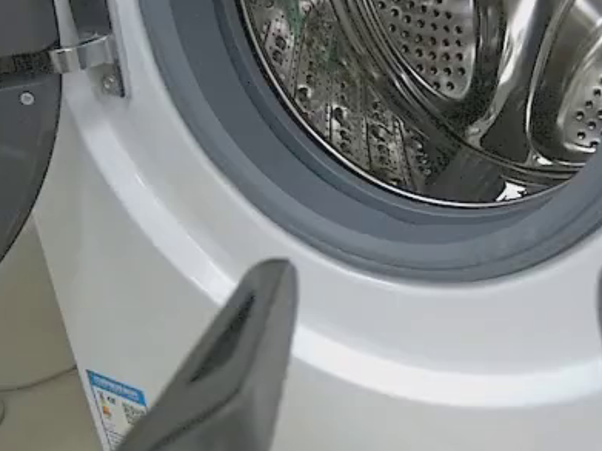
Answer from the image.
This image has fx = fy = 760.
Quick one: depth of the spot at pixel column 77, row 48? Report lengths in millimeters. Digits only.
518
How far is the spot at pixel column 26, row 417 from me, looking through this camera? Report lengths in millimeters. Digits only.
894
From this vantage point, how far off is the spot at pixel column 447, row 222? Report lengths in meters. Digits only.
0.472
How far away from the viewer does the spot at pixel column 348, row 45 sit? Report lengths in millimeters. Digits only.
825
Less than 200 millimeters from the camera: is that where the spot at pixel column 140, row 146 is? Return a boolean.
false
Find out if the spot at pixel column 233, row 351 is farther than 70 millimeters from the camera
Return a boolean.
true
